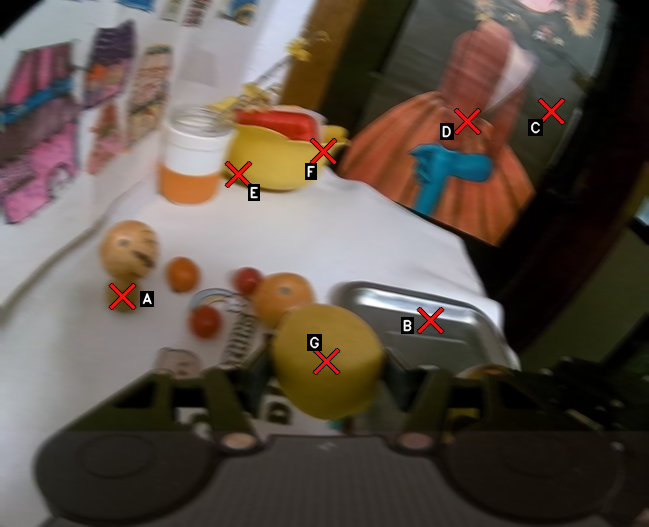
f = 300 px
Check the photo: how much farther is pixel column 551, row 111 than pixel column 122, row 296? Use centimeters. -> about 41 centimeters
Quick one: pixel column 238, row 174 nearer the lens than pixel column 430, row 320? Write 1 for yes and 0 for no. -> 0
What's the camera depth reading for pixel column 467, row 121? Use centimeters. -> about 66 centimeters
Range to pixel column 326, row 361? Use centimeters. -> about 12 centimeters
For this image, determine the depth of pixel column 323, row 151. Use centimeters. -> about 37 centimeters
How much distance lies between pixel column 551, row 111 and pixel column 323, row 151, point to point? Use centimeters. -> about 77 centimeters
